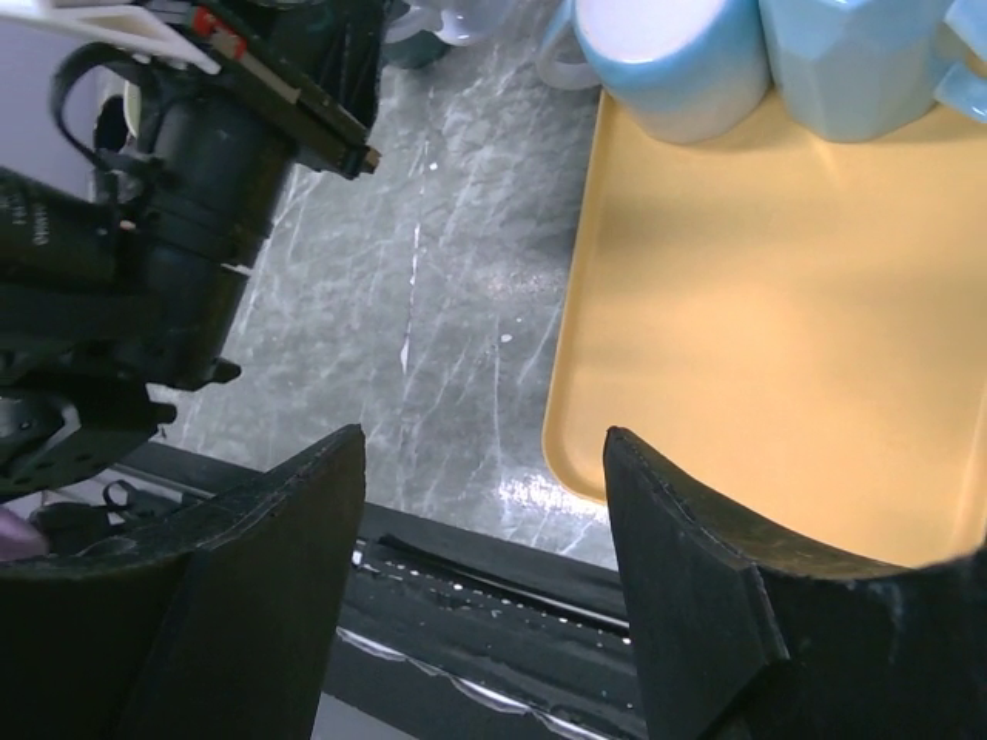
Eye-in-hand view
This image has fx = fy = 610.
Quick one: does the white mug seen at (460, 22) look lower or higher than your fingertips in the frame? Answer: In the frame, the white mug seen at (460, 22) appears higher than the fingertips.
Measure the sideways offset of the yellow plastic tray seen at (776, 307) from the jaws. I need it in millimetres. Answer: Should be 147 mm to the right.
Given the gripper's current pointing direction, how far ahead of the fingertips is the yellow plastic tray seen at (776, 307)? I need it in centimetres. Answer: I'd say 14.8 cm.
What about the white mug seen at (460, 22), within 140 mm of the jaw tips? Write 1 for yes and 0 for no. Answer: 0
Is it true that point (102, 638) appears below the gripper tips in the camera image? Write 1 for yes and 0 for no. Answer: 1.
